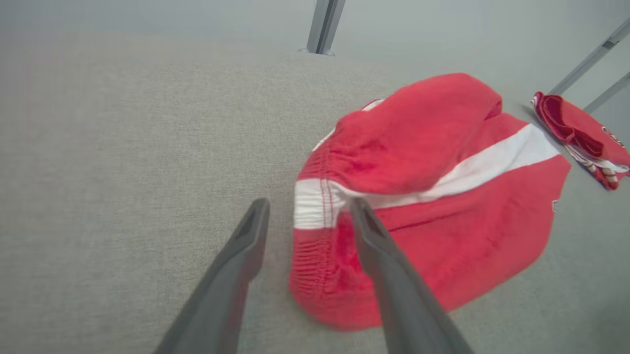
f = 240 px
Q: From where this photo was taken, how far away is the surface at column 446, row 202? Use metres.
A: 0.150
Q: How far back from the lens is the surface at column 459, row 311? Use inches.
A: 6.8
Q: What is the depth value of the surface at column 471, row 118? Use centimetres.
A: 13.8
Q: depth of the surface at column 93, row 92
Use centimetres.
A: 19.9
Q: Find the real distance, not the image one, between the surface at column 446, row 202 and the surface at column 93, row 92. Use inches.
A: 11.6
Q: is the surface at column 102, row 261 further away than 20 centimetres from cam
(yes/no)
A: No.
